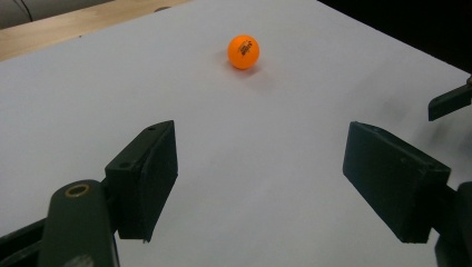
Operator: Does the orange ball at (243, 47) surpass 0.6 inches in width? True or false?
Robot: true
